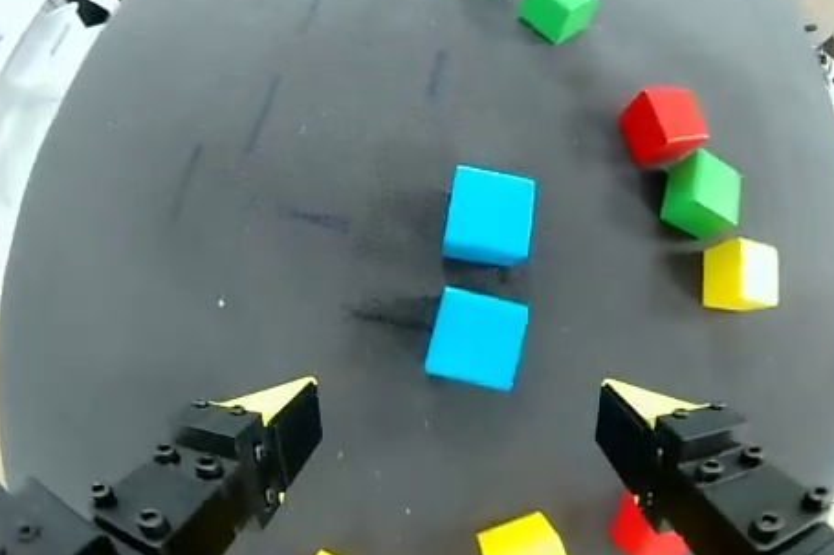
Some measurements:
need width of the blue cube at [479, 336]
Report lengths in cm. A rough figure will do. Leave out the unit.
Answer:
3
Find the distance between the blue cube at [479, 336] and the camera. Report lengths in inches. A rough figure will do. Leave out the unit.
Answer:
5
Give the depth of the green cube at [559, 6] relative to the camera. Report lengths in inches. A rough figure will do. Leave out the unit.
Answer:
7
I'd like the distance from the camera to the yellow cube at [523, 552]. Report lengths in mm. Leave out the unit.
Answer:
112
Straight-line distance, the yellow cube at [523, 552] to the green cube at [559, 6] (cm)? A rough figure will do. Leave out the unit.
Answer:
25
